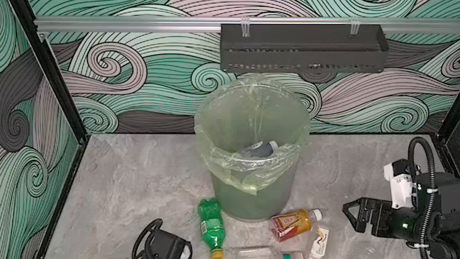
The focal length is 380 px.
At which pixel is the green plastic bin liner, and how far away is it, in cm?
(249, 127), 103.8 cm
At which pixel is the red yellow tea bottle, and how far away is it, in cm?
(286, 227), 95.6 cm
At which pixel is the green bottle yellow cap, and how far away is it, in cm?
(214, 231), 94.6 cm
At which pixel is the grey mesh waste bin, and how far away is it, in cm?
(250, 130), 104.4 cm
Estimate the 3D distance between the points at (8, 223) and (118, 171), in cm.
32.3
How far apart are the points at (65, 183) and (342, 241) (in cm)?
84.0
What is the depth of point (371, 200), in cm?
69.7
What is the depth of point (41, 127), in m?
1.05
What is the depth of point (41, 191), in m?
1.05
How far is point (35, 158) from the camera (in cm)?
102.1
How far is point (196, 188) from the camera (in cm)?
110.4
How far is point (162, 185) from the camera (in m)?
1.11
